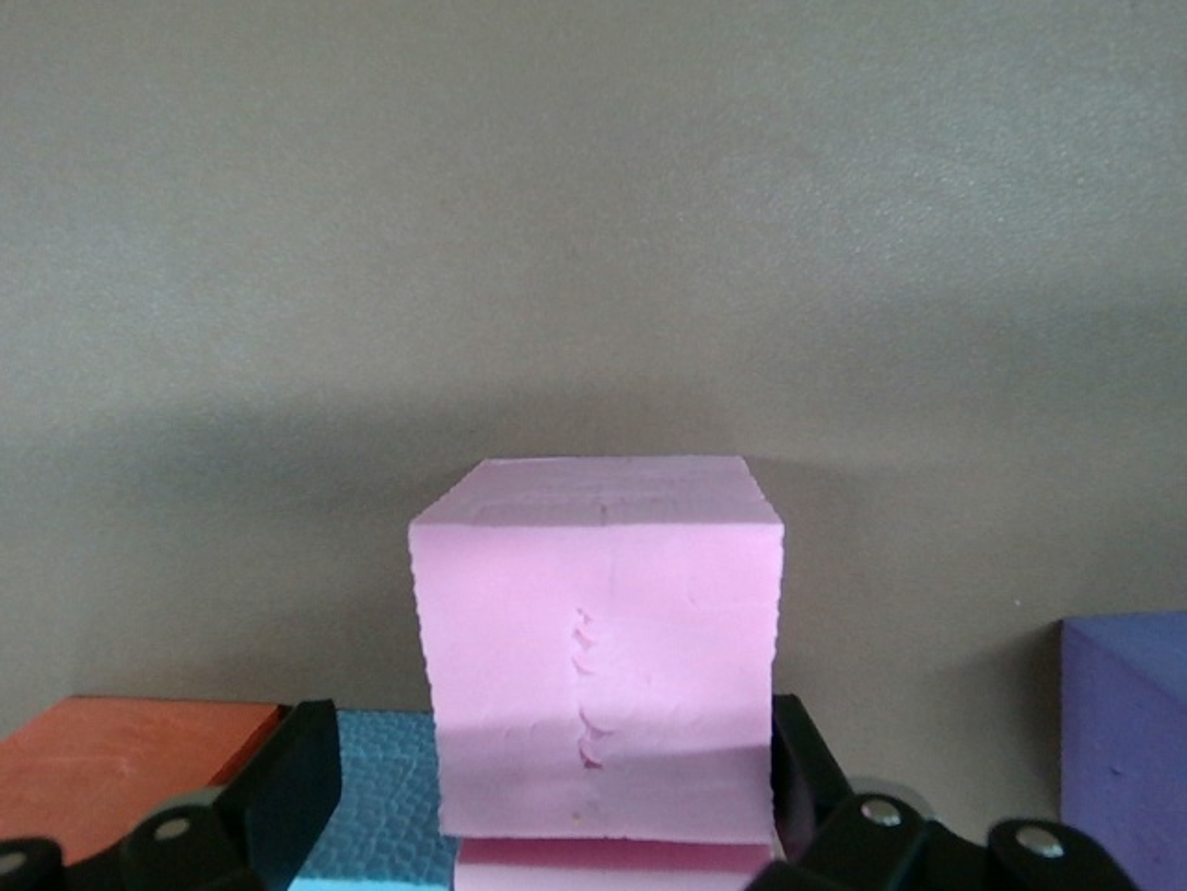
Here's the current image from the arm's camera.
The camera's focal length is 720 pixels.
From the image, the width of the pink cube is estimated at 61 millimetres.
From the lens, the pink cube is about 123 millimetres away.
